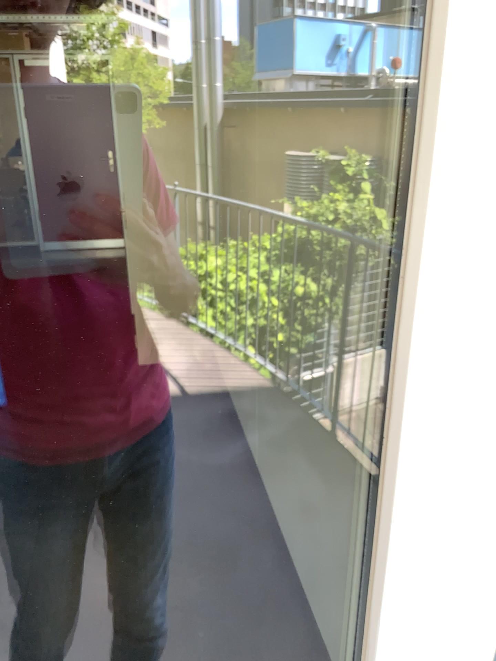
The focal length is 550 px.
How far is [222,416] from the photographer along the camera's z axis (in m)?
2.97

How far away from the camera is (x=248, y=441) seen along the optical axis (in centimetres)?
240

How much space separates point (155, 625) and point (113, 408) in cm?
70

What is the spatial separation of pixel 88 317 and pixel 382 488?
2.14ft

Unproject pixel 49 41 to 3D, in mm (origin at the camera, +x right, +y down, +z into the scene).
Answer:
(-278, -397, 780)

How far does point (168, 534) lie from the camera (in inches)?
81.0

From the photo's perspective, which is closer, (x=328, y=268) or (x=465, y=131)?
(x=465, y=131)

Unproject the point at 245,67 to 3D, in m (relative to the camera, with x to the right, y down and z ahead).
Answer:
(-0.01, -0.93, 2.01)

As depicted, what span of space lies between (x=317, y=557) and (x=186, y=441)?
1.31m

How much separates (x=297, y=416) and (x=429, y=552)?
1.32 meters

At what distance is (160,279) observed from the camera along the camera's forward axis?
902 millimetres

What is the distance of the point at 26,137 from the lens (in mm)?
667

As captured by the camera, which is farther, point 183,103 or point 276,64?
point 183,103

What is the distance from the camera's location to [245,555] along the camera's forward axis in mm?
2053

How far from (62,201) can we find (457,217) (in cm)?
54

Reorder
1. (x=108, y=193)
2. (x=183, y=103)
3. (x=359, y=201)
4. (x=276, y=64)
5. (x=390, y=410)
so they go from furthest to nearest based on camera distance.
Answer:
(x=183, y=103), (x=276, y=64), (x=359, y=201), (x=108, y=193), (x=390, y=410)

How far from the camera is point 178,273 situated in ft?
3.11

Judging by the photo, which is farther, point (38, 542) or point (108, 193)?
point (38, 542)

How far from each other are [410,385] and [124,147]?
0.43 meters

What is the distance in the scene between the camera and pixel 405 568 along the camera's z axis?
18.4 inches

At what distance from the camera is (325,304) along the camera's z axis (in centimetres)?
143

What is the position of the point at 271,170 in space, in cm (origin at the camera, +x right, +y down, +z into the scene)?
(8, -49, 176)

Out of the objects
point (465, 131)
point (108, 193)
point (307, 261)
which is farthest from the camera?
point (307, 261)
